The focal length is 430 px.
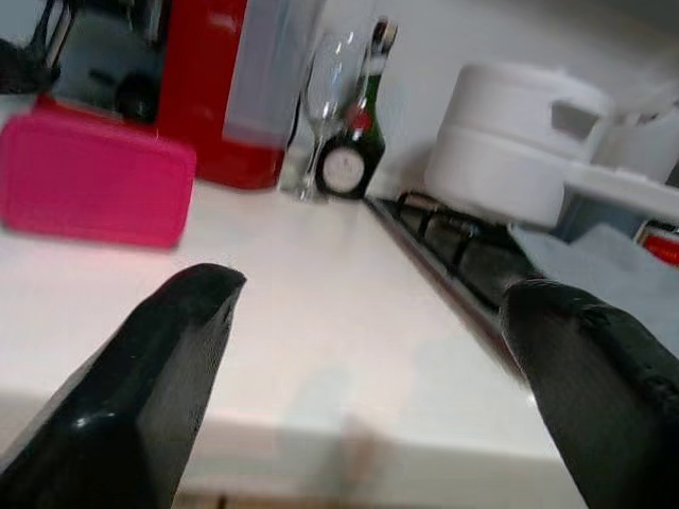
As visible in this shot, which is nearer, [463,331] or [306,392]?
[306,392]

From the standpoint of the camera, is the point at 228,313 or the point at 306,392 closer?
the point at 228,313

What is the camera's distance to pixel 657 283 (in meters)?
0.365

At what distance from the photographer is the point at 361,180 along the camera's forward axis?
61.7 centimetres

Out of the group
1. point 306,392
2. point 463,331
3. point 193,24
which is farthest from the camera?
point 193,24

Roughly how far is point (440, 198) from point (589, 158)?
0.586ft

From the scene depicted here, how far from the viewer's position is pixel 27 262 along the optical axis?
21.3 cm

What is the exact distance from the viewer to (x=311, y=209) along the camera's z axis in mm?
516

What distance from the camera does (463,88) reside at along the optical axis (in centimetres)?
53.7

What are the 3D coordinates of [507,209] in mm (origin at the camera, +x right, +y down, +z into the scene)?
(200, -46, 507)

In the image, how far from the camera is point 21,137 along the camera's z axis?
21.4 centimetres

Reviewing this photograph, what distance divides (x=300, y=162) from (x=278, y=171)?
0.349 feet

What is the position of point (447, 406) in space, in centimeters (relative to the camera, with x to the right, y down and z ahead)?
(5.2, 7.6, 20.5)

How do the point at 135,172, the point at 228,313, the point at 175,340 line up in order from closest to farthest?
1. the point at 175,340
2. the point at 228,313
3. the point at 135,172

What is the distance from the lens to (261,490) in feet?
0.566

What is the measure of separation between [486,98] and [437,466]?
439 millimetres

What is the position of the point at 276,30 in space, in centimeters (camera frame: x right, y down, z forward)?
(-6.4, -22.4, 43.9)

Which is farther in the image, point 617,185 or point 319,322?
point 617,185

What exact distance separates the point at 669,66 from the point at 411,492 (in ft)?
3.184

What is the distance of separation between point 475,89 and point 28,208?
470 mm

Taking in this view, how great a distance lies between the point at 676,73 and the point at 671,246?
1.422ft

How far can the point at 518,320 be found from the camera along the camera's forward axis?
94 mm

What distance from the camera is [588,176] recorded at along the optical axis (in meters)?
0.490
